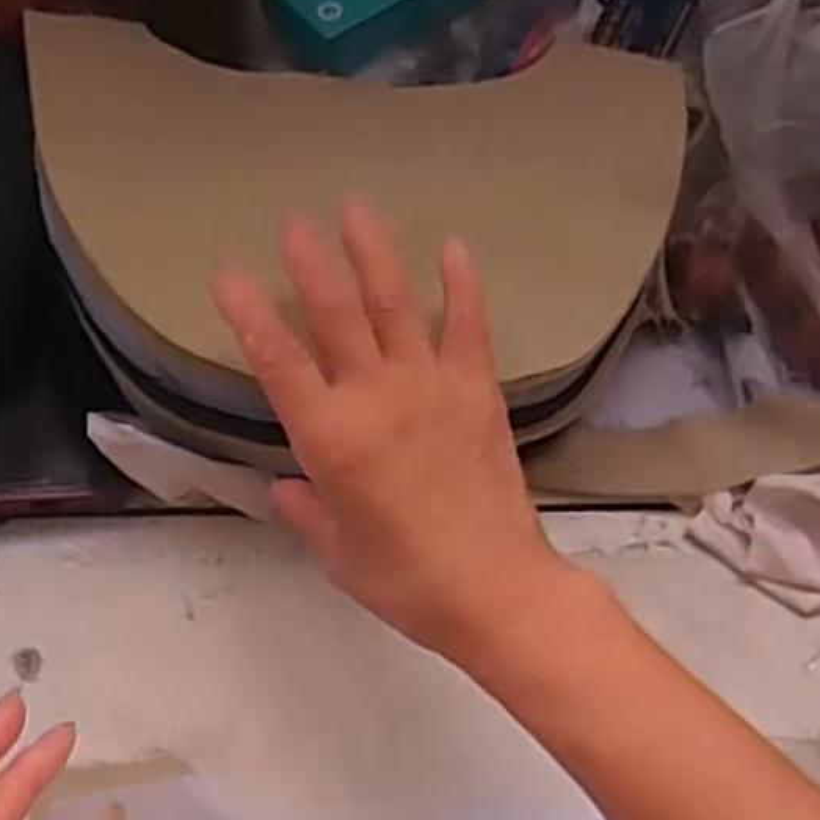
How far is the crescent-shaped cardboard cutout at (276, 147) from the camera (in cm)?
47.1
